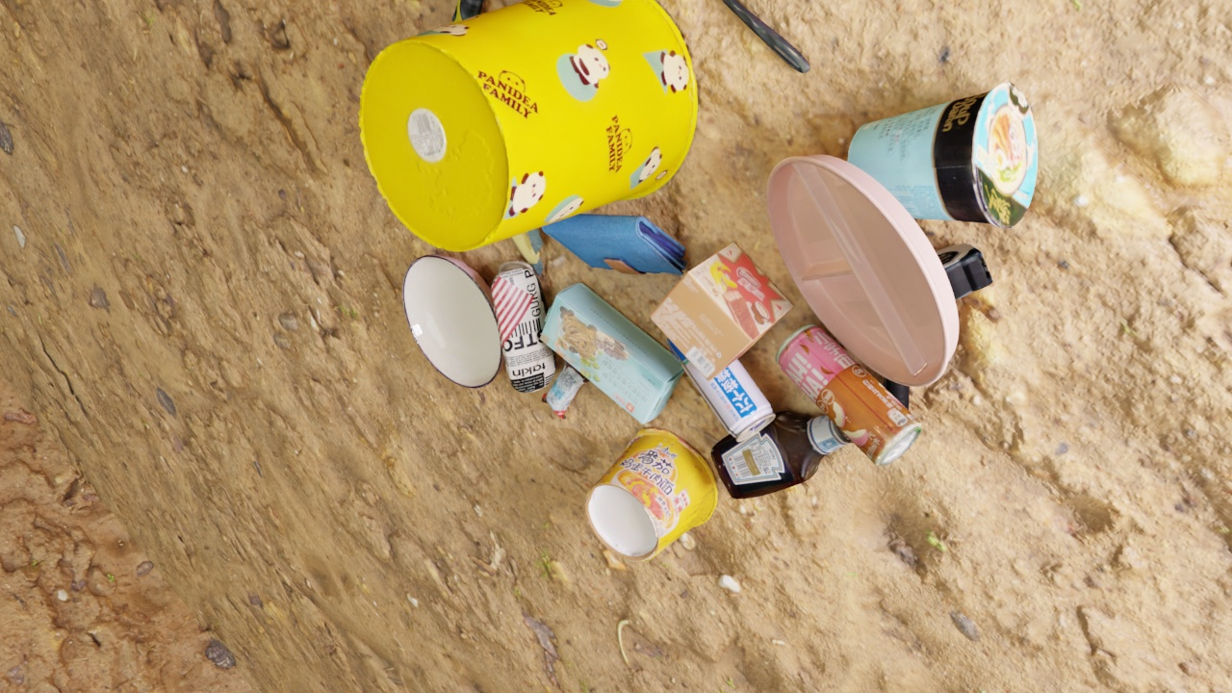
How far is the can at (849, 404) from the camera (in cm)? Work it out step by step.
Edges: (787, 337), (906, 451)
Physical size: about 15.8 cm
Apparent size = sqrt((906 - 787)^2 + (451 - 337)^2) = 165 px
Focal length: about 880 px
Distance = focal length * physical size / apparent size = 880 * 15.8 / 165 = 84.3 cm
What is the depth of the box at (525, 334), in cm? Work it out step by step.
Edges: (510, 262), (535, 391)
Physical size: about 16.7 cm
Apparent size = sqrt((535 - 510)^2 + (391 - 262)^2) = 131 px
Distance = focal length * physical size / apparent size = 880 * 16.7 / 131 = 112.2 cm
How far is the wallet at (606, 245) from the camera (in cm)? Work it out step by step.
Edges: (552, 238), (682, 245)
Physical size: about 14.0 cm
Apparent size = sqrt((682 - 552)^2 + (245 - 238)^2) = 130 px
Distance = focal length * physical size / apparent size = 880 * 14.0 / 130 = 94.8 cm
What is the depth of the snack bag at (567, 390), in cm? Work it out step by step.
Edges: (576, 370), (551, 410)
Physical size: about 6.0 cm
Apparent size = sqrt((576 - 551)^2 + (410 - 370)^2) = 47 px
Distance = focal length * physical size / apparent size = 880 * 6.0 / 47 = 112.3 cm
